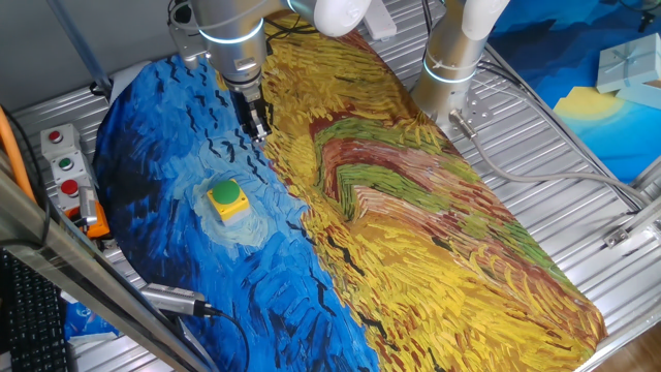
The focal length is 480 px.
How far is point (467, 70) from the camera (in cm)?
107.7
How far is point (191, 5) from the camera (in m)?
0.679
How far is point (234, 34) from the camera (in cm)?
69.8
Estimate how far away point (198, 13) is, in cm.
67.6
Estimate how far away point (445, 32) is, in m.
1.008
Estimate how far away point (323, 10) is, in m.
0.642
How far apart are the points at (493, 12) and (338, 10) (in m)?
0.441
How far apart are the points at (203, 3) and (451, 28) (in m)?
0.547
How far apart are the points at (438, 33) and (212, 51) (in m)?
0.524
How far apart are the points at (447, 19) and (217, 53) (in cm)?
50.7
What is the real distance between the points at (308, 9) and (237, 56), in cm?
14.4
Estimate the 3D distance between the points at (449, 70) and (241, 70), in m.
0.522
